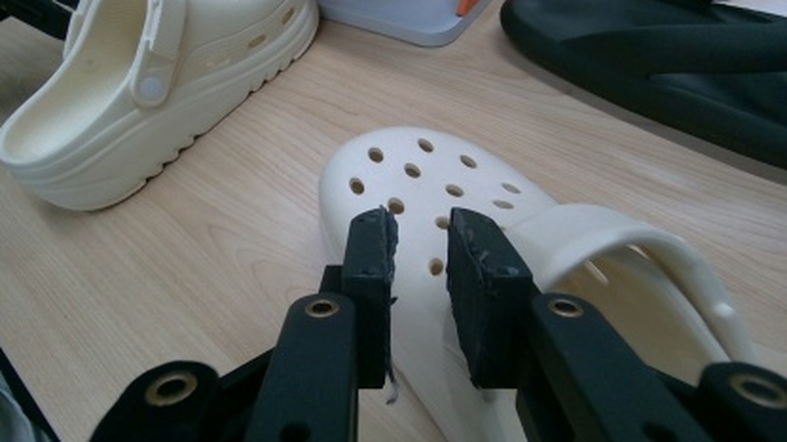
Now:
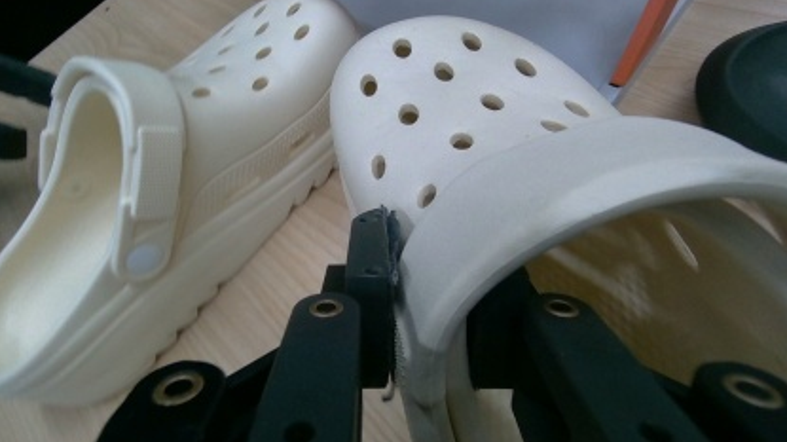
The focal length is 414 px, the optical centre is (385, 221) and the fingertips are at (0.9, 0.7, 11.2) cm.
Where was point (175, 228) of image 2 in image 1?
[172, 75]
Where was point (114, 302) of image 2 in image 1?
[125, 119]
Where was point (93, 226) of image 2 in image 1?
[98, 92]
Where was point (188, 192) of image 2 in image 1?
[184, 50]
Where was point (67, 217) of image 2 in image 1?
[80, 82]
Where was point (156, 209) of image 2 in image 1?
[165, 51]
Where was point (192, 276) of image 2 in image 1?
[179, 118]
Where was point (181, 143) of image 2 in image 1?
[184, 11]
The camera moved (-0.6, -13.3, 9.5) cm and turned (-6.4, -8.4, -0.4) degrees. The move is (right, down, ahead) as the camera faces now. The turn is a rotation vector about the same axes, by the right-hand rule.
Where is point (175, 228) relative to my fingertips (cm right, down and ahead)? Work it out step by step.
In image 1: (172, 75)
Lens distortion: small
Corrected for the turn = (172, 75) rotated by (6.4, 8.4, 0.4) degrees = (237, 30)
Disparity in y = 30 - 228 = -198 px
Pixels from centre = 30 - 221 = -191 px
Depth = (focal length * move down - pixels from centre * move ahead) / disparity = (414 * (-13.3) - (-191) * 9.5) / (-198) = (-5506.2 - (-1814.5)) / (-198) = -3691.7 / (-198) = 18.6 cm
Right of the camera = (x - centre x) * depth / focal length = (175 - 385) * 18.6 / 414 = -9.4 cm
Down from the camera = (y - centre y) * depth / focal length = (228 - 221) * 18.6 / 414 = 0.3 cm
From the fingertips = (right, down, depth) - fingertips = (-9.4, 0.3, 18.6) - (0.9, 0.7, 11.2) = (-10.3, -0.4, 7.4) cm
Between the fingers? no
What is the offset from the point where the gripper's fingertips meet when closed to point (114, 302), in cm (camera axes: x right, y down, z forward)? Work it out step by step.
In image 1: (125, 119)
Lens distortion: small
Corrected for the turn = (125, 119) rotated by (6.4, 8.4, 0.4) degrees = (197, 77)
Disparity in y = 77 - 302 = -225 px
Pixels from centre = 77 - 221 = -144 px
Depth = (focal length * move down - pixels from centre * move ahead) / disparity = (414 * (-13.3) - (-144) * 9.5) / (-225) = (-5506.2 - (-1368)) / (-225) = -4138.2 / (-225) = 18.4 cm
Right of the camera: about -12.2 cm
Down from the camera: about 3.6 cm
From the fingertips = (right, down, depth) - fingertips = (-12.2, 3.6, 18.4) - (0.9, 0.7, 11.2) = (-13.1, 2.9, 7.2) cm
Between the fingers? no
